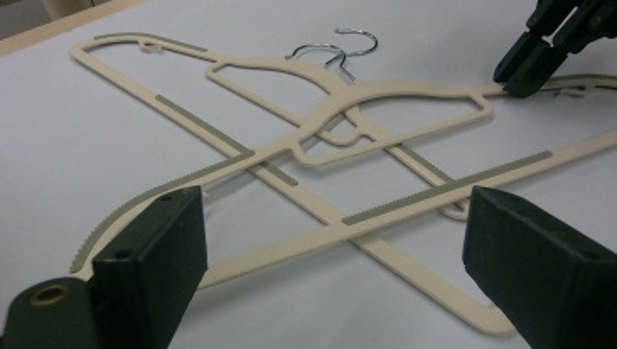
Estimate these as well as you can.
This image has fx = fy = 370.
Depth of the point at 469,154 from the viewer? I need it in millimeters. about 250 millimeters
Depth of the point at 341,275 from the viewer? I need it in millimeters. about 189 millimeters
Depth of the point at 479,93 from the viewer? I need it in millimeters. about 296 millimeters
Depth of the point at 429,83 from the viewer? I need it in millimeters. about 309 millimeters
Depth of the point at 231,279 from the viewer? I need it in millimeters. about 189 millimeters
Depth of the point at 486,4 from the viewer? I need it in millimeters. about 421 millimeters
